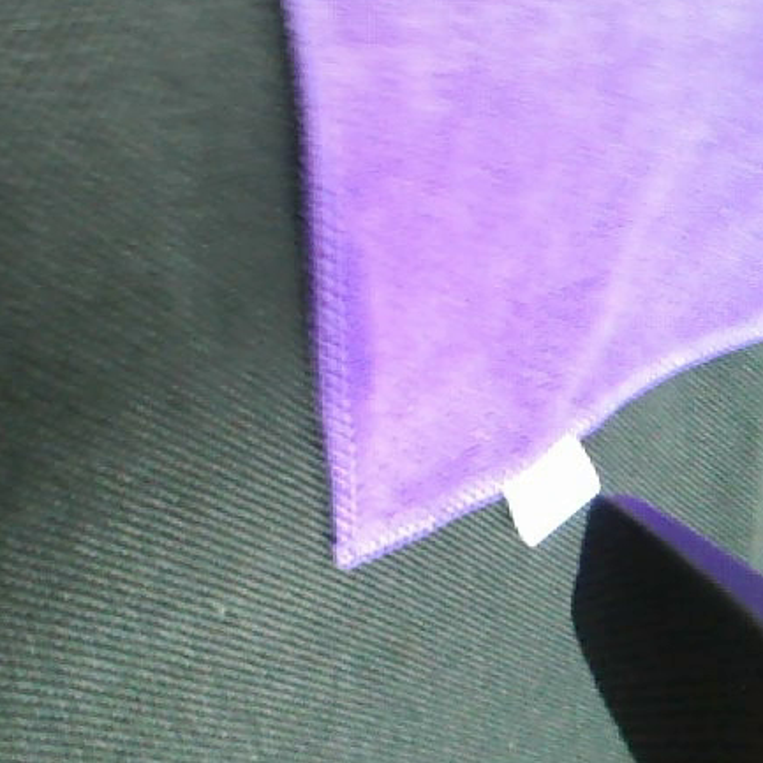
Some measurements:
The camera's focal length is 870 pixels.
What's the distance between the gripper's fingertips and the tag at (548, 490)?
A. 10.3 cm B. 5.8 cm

A

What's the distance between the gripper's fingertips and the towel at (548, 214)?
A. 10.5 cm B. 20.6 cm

A

